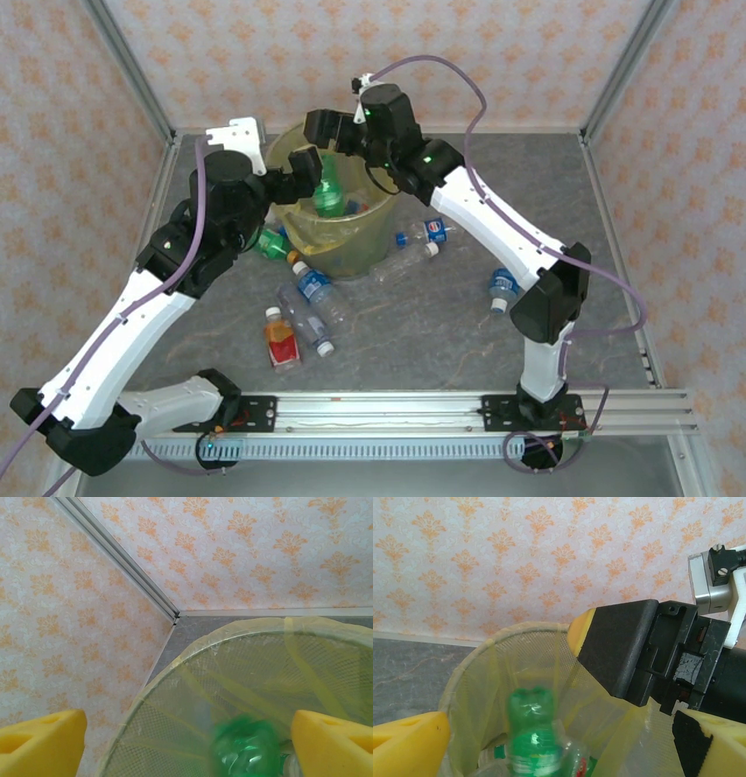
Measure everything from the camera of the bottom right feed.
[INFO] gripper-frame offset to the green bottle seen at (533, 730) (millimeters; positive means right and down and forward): -42, 227, 199
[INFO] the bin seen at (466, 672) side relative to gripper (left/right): left
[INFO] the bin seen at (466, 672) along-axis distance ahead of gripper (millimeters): 129
